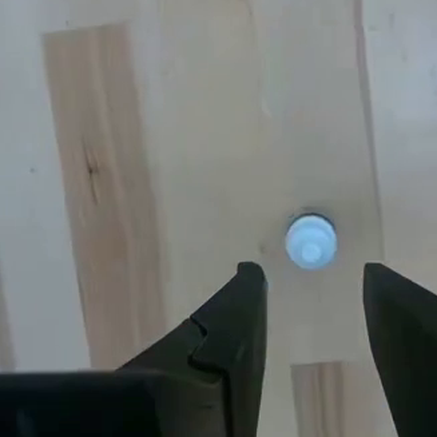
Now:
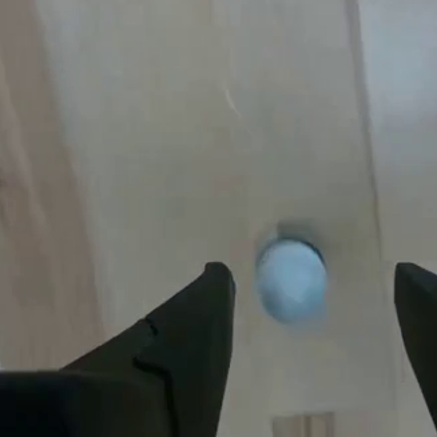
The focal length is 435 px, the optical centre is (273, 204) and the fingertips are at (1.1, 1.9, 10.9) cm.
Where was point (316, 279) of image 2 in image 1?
[330, 247]
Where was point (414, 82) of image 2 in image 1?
[408, 100]
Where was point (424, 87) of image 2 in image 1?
[415, 104]
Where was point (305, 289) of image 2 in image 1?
[322, 255]
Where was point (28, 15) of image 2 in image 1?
[124, 51]
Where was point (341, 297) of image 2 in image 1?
[348, 264]
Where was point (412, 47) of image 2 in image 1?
[406, 72]
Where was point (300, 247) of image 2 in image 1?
[319, 221]
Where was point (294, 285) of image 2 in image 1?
[314, 251]
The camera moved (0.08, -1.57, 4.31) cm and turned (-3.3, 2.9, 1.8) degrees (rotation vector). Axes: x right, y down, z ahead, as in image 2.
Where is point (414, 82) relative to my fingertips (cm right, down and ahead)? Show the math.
In image 1: (408, 100)
Lens distortion: small
Without the rotation = (408, 100) rotated by (3.3, -2.9, -1.8) degrees = (382, 71)
Shift in x = 382 - 414 = -32 px
Pixels from centre = 382 - 273 = 109 px
Depth = (focal length · move right - pixels from centre · move ahead) / shift = (435 · 0.08 - 109 · 4.31) / (-32) = (34.8 - 469.79) / (-32) = -434.99 / (-32) = 13.6 cm
Right of the camera = (x - centre x) · depth / focal length = (414 - 273) · 13.6 / 435 = 4.4 cm
Down from the camera = (y - centre y) · depth / focal length = (82 - 204) · 13.6 / 435 = -3.8 cm
From the fingertips = (right, down, depth) - fingertips = (4.4, -3.8, 13.6) - (1.1, 1.9, 10.9) = (3.3, -5.7, 2.7) cm
Would the fingertips close on that exact spot? no
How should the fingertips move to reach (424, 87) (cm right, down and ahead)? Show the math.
In image 1: (415, 104)
Lens distortion: small
Without the rotation = (415, 104) rotated by (3.3, -2.9, -1.8) degrees = (389, 75)
Shift in x = 389 - 424 = -35 px
Pixels from centre = 389 - 273 = 116 px
Depth = (focal length · move right - pixels from centre · move ahead) / shift = (435 · 0.08 - 116 · 4.31) / (-35) = (34.8 - 499.96) / (-35) = -465.16 / (-35) = 13.3 cm
Right of the camera = (x - centre x) · depth / focal length = (424 - 273) · 13.3 / 435 = 4.6 cm
Down from the camera = (y - centre y) · depth / focal length = (87 - 204) · 13.3 / 435 = -3.6 cm
From the fingertips = (right, down, depth) - fingertips = (4.6, -3.6, 13.3) - (1.1, 1.9, 10.9) = (3.5, -5.5, 2.4) cm
Would the fingertips close on that exact spot? no
